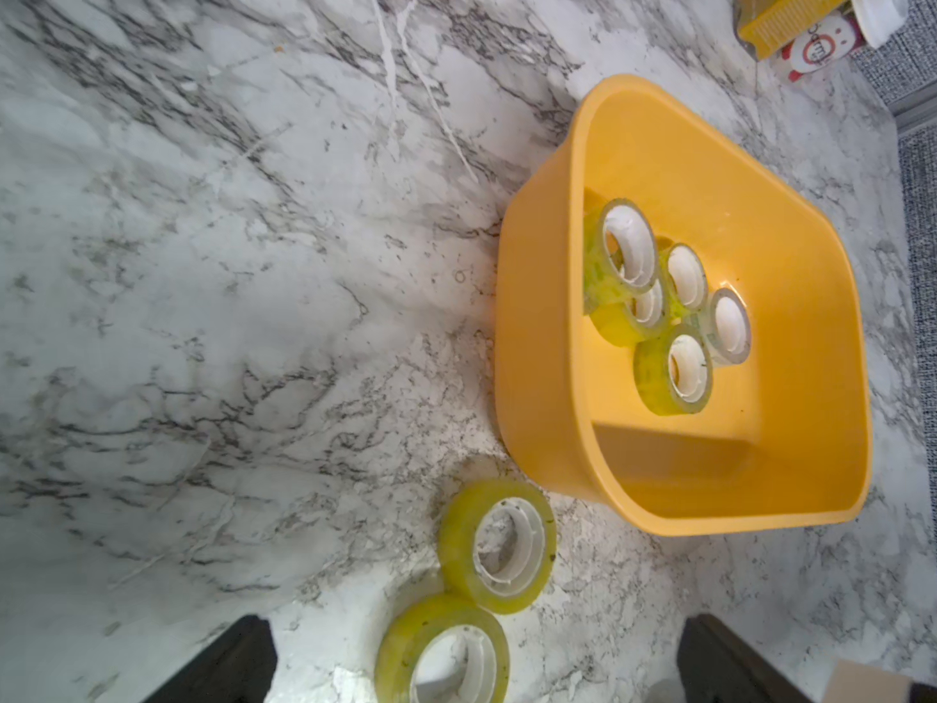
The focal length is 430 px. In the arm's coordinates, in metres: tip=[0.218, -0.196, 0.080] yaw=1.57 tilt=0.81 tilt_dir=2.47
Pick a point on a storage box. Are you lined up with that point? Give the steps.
Storage box: pixel (539, 319)
Going straight down, the gripper lands at: (363, 566)
Offset right in the picture ≈ 0.044 m
Offset up in the picture ≈ 0.079 m
Picture right, in the arm's axes = (cos(yaw), sin(yaw)) = (cos(1.57), sin(1.57)) = (0.001, 1.000)
Picture up, in the arm's axes = (-sin(yaw), cos(yaw)) = (-1.000, 0.001)
Move = offset right × picture right + offset up × picture up = 0.044 × (0.001, 1.000) + 0.079 × (-1.000, 0.001) = (-0.079, 0.044) m
Goal = tip + move = (0.218, -0.196) + (-0.079, 0.044) = (0.139, -0.152) m
Length of the move = √((-0.079)² + 0.044²) = 0.090 m
Lined up (within 0.02 m)? 0.090 ≥ 0.02, so no
